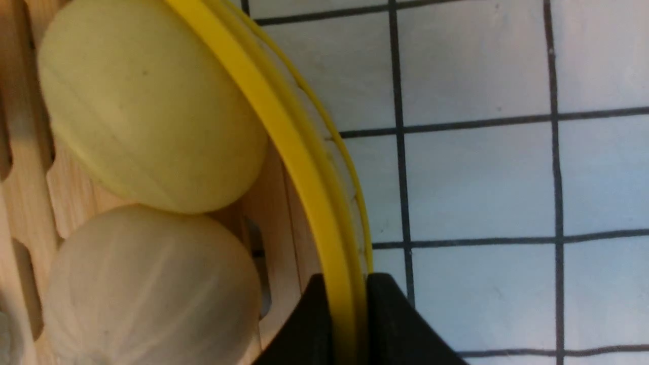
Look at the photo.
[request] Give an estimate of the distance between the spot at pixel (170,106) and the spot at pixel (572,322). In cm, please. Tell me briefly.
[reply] About 13.9 cm.
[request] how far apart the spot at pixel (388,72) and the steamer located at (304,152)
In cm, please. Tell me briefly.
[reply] Looks like 7.3 cm.
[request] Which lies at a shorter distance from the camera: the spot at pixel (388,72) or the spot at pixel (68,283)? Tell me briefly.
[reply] It looks like the spot at pixel (68,283) is nearer.
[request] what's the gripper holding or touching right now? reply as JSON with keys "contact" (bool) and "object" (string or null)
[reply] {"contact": true, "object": "curved yellow rim"}
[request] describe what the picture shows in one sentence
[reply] Dark gripper fingers are at the curved yellow rim of a container with a slatted wooden base holding two pale, rounded dumpling-like items, on a white surface with a black grid pattern.
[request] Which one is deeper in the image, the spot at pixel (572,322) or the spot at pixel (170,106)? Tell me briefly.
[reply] I'd go with the spot at pixel (572,322).
